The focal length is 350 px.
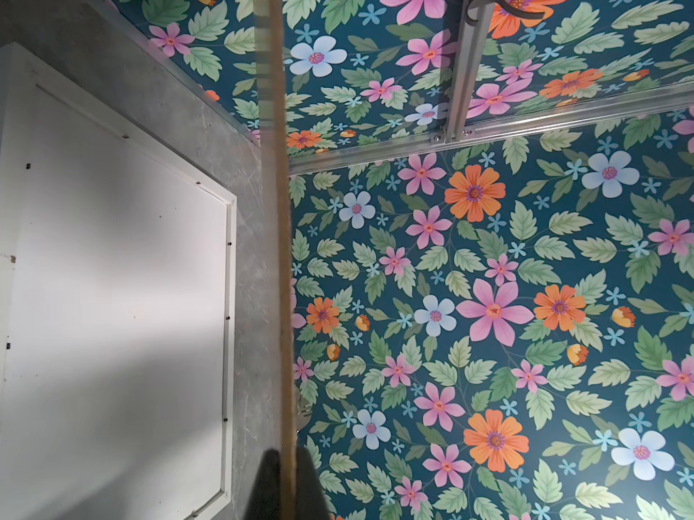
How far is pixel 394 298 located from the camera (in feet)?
2.809

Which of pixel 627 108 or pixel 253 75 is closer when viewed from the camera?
pixel 253 75

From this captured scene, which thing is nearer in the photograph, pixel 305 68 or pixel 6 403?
pixel 6 403

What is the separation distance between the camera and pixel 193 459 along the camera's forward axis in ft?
1.364

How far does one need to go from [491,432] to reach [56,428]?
2.641 feet

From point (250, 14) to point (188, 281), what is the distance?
0.330m

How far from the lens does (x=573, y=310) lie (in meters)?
0.785

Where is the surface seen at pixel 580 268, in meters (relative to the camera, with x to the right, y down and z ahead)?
(0.463, 0.018, 0.788)

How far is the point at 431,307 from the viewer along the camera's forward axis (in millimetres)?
838

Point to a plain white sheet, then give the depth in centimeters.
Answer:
(114,289), 31.1 centimeters

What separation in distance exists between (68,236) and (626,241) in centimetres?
93.1

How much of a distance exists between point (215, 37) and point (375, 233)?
1.745 feet

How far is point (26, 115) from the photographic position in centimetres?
24.3

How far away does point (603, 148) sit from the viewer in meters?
0.797

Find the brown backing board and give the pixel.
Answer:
(274,172)

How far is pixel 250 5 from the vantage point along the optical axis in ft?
1.392

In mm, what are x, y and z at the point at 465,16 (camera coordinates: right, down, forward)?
(127, -253, 421)

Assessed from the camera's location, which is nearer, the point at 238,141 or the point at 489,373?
the point at 238,141

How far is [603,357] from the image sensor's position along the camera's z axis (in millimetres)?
769
